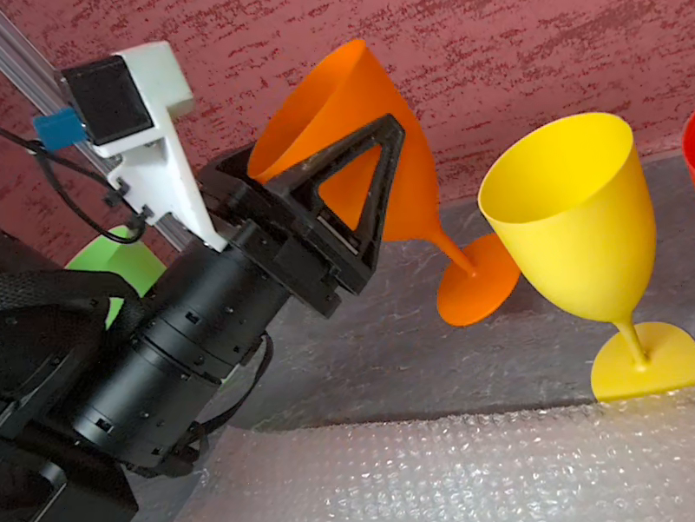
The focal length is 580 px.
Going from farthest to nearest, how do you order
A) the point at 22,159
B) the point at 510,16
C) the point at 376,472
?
the point at 22,159
the point at 510,16
the point at 376,472

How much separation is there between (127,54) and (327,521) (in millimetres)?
279

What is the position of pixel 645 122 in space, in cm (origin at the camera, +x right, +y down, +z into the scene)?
(28.1, -12.3, 50.5)

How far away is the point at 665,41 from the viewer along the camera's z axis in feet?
1.47

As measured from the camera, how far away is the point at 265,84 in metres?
0.69

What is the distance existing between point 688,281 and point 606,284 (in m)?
0.15

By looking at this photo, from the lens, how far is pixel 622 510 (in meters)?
0.28

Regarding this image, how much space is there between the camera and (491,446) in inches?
14.25

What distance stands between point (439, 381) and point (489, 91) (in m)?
0.27

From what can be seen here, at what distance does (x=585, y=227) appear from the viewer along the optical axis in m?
0.26

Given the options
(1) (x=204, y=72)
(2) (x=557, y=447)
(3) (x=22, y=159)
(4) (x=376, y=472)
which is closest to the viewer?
(2) (x=557, y=447)

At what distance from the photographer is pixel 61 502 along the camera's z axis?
285 mm

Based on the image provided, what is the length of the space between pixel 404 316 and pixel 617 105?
27.5cm

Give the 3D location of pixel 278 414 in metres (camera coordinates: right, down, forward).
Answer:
(-0.057, 0.134, 0.577)

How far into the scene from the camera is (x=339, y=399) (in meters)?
0.54

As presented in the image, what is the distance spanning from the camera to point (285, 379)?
614 mm

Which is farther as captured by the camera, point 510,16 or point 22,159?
point 22,159

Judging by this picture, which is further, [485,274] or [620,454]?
[485,274]

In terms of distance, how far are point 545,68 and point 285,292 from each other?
13.28 inches

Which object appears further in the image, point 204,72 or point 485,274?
point 204,72

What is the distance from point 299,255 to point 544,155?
0.14 m

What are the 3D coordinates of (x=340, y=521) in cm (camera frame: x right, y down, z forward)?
(-0.1, 15.9, 39.2)

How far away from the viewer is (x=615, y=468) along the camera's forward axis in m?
0.30
